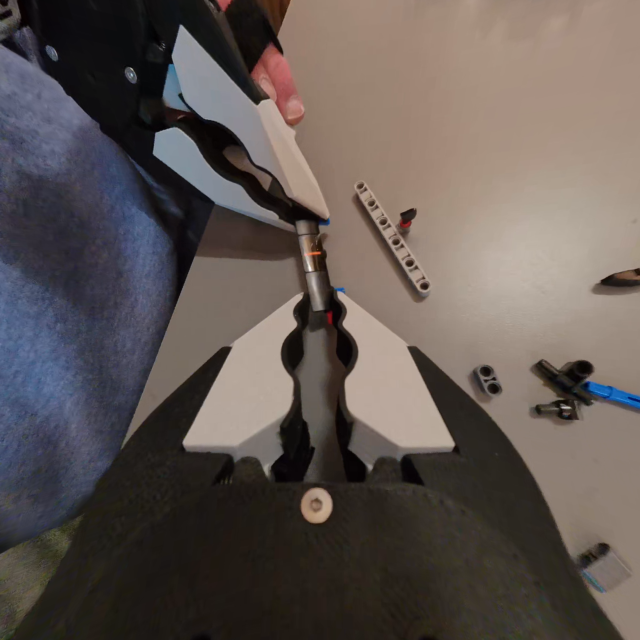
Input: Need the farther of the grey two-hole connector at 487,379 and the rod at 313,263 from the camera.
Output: The rod.
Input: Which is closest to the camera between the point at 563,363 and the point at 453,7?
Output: The point at 563,363.
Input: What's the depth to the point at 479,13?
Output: 186 mm.
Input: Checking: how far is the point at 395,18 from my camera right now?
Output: 210 mm.
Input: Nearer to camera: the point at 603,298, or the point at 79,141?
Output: The point at 603,298.
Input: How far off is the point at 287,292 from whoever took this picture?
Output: 181 mm.
